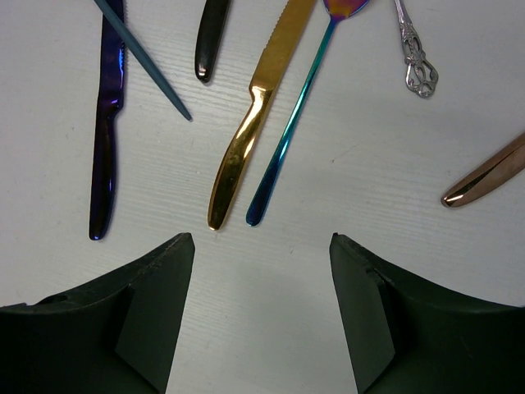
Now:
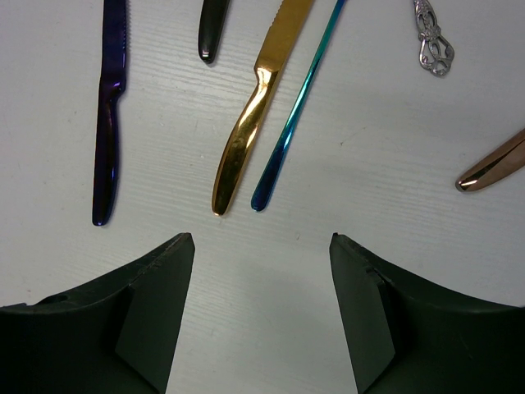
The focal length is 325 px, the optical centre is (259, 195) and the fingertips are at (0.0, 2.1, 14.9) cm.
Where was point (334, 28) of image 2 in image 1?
[325, 50]
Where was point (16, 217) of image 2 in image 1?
[12, 231]
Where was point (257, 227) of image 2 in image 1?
[252, 241]
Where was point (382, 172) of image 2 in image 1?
[372, 188]
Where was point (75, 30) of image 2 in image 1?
[74, 48]
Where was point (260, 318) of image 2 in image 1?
[255, 330]
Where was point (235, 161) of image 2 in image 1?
[231, 177]
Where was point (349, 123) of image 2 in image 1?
[340, 141]
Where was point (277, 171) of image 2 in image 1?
[271, 188]
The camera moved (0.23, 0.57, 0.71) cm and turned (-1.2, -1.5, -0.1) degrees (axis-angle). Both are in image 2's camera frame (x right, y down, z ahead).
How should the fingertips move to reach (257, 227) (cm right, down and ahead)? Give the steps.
Match in image 1: (252, 241)
Lens distortion: small
With the camera's turn undone = (252, 241) rotated by (1.2, 1.5, 0.1) degrees = (260, 234)
Disparity in y = 234 - 227 = 7 px, too small to triangulate
Depth by eye ≈ 22.2 cm
Right of the camera = (x - centre x) * depth / focal length = (257 - 259) * 22.2 / 325 = -0.1 cm
Down from the camera = (y - centre y) * depth / focal length = (227 - 195) * 22.2 / 325 = 2.2 cm
From the fingertips = (right, down, depth) - fingertips = (-0.1, 2.2, 22.2) - (0.0, 2.1, 14.9) = (-0.1, 0.1, 7.3) cm
If I closed now, would that point be between the fingertips? no
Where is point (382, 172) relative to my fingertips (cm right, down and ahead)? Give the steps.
Match in image 1: (372, 188)
Lens distortion: small
With the camera's turn undone = (372, 188) rotated by (1.2, 1.5, 0.1) degrees = (382, 181)
Disparity in y = 181 - 172 = 9 px, too small to triangulate
Depth by eye ≈ 20.7 cm
Right of the camera = (x - centre x) * depth / focal length = (382 - 259) * 20.7 / 325 = 7.8 cm
Down from the camera = (y - centre y) * depth / focal length = (172 - 195) * 20.7 / 325 = -1.5 cm
From the fingertips = (right, down, depth) - fingertips = (7.8, -1.5, 20.7) - (0.0, 2.1, 14.9) = (7.8, -3.6, 5.8) cm
If I closed now, would that point be between the fingertips? no
